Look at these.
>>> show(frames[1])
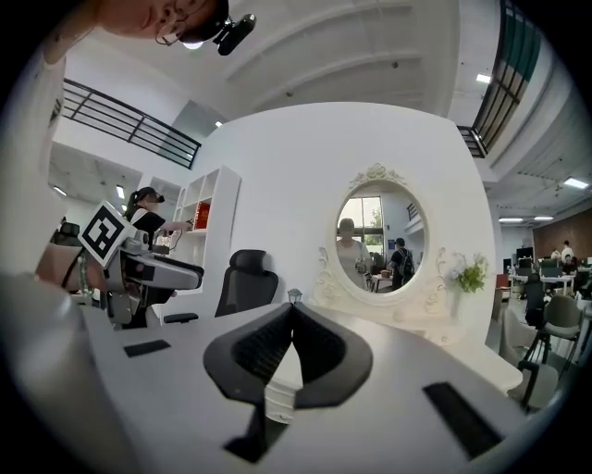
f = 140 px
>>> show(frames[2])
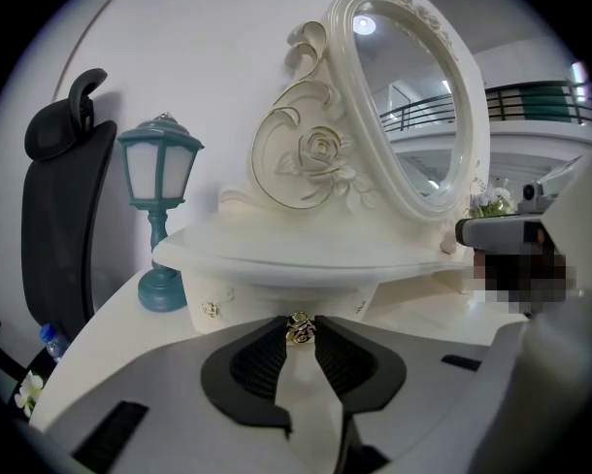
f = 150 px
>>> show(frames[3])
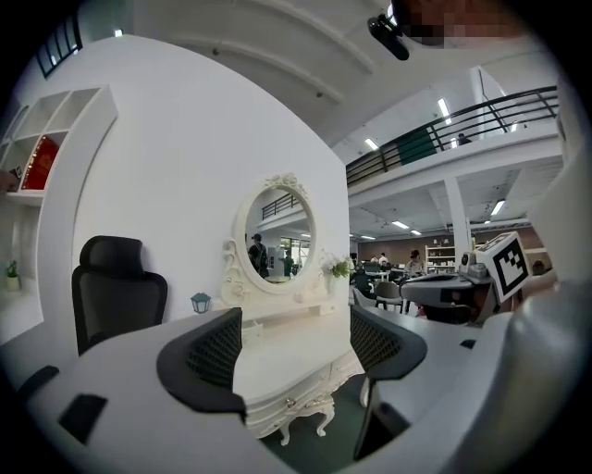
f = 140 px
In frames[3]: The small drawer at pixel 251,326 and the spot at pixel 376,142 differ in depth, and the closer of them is the small drawer at pixel 251,326.
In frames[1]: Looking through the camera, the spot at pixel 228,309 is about 89.1 centimeters away.
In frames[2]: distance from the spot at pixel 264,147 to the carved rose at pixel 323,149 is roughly 7.3 centimeters
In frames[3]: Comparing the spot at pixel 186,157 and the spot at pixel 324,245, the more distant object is the spot at pixel 324,245.
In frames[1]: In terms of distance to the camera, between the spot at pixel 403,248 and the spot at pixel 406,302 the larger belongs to the spot at pixel 403,248.
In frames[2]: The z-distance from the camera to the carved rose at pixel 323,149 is 16.7 centimeters.
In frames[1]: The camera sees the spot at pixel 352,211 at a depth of 72.1 centimeters.
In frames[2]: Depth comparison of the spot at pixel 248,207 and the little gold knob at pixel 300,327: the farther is the spot at pixel 248,207.
